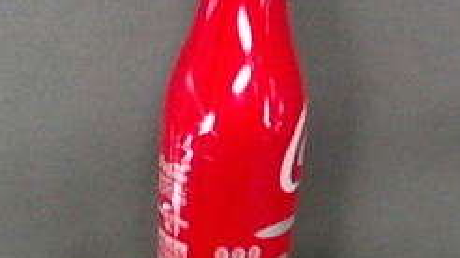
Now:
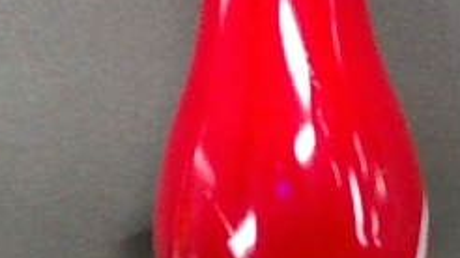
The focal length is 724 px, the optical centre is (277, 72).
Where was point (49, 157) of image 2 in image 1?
[102, 67]
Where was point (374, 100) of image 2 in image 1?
[281, 59]
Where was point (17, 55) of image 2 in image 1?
[91, 6]
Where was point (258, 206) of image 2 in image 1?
[216, 103]
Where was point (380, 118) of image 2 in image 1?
[283, 68]
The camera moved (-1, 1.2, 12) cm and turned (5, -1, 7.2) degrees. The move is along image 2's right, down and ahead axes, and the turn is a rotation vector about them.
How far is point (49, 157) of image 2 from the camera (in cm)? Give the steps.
In image 1: (102, 67)
Lens distortion: small
Corrected for the turn = (102, 67) rotated by (-5, 1, -7.2) degrees = (119, 151)
Disparity in x = 119 - 49 = 70 px
Pixels from centre = 119 - 277 = -158 px
Depth = (focal length * move right - pixels from centre * move ahead) / disparity = (724 * (-1) - (-158) * 12) / 70 = (-724 - (-1896)) / 70 = 1172 / 70 = 16.7 cm
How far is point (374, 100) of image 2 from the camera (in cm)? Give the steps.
In image 1: (281, 59)
Lens distortion: small
Corrected for the turn = (281, 59) rotated by (-5, 1, -7.2) degrees = (296, 121)
Disparity in x = 296 - 374 = -78 px
Pixels from centre = 296 - 277 = 19 px
Depth = (focal length * move right - pixels from centre * move ahead) / disparity = (724 * (-1) - 19 * 12) / (-78) = (-724 - 228) / (-78) = -952 / (-78) = 12.2 cm
